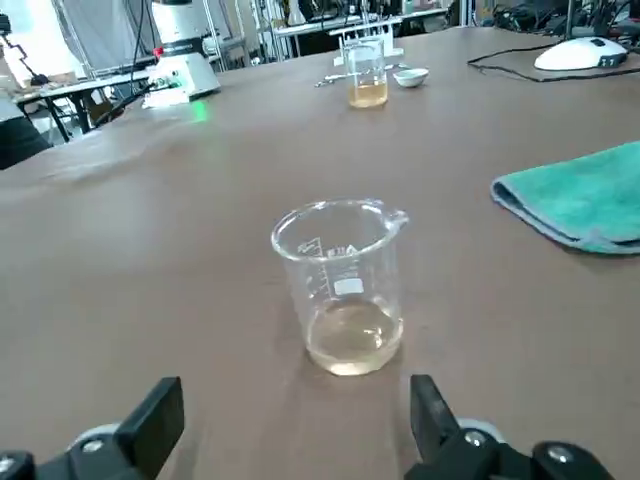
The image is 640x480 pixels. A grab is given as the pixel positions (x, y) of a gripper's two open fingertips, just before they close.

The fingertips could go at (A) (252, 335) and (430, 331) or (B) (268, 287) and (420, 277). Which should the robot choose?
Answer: B

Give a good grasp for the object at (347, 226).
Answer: [[264, 287], [424, 262]]

